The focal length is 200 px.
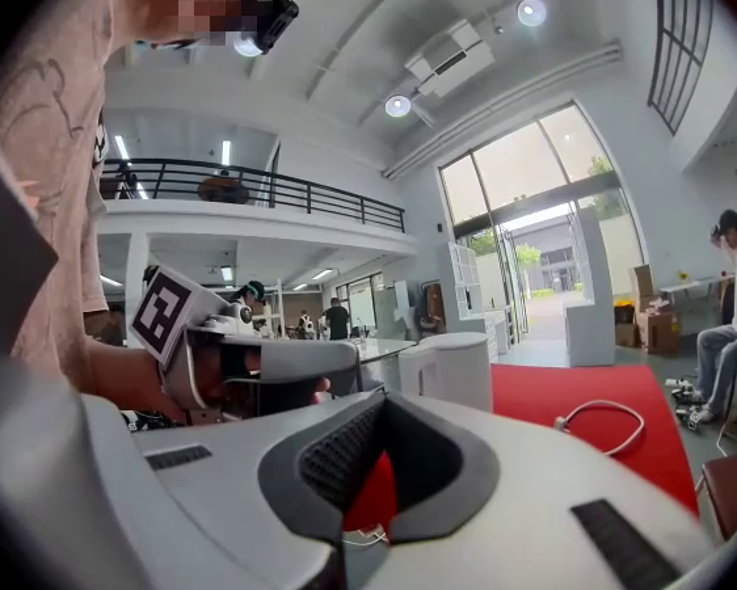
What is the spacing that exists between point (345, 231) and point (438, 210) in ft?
6.671

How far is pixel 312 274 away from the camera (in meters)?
5.190

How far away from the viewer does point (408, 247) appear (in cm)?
417.6

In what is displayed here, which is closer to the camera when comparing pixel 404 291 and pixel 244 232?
pixel 244 232

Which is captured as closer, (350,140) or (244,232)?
(244,232)

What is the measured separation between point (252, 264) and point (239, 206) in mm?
1832

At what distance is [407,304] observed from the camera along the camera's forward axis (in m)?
3.826

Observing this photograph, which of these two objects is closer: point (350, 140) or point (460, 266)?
point (460, 266)

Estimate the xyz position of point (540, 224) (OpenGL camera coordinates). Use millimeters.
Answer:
(3098, 1271, -2706)

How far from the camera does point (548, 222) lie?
2.577m

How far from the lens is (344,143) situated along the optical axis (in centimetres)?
368.5

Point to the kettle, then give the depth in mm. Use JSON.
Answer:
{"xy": [449, 369], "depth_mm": 277}

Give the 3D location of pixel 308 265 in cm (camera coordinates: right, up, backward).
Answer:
(-140.4, 68.7, -455.5)

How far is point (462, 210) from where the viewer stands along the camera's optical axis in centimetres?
377.8

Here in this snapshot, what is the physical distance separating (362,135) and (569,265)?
5100 millimetres

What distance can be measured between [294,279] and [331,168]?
3.106 m

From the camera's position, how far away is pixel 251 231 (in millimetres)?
2524

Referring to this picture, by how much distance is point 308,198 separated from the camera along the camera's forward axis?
10.365ft
